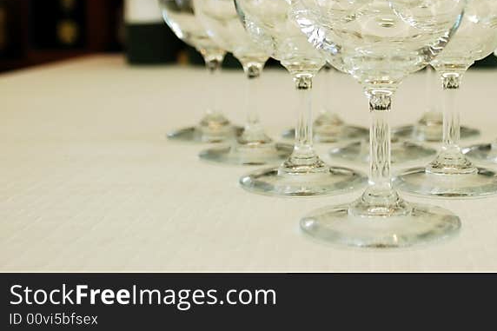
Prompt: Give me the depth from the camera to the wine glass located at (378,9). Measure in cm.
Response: 57.7

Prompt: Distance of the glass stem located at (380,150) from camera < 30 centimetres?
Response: No

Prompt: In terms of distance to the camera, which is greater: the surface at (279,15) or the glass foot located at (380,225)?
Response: surface at (279,15)

